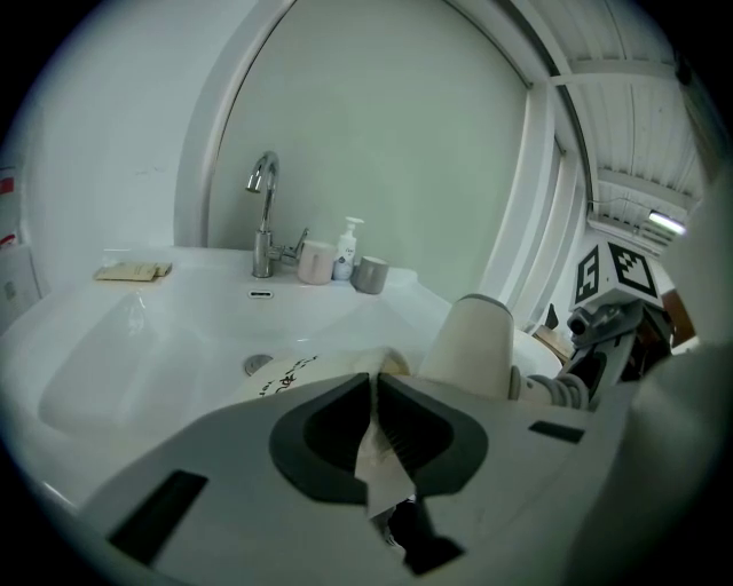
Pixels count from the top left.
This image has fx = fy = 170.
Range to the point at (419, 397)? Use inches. Maybe 2.8in.
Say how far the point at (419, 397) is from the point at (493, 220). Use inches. roughly 49.7in
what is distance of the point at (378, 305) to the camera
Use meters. Its depth is about 0.464m.
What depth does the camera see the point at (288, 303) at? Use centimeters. Its depth is about 37.7cm.
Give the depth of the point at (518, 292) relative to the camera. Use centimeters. Depth: 102.9cm.
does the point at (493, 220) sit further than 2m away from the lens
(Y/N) N
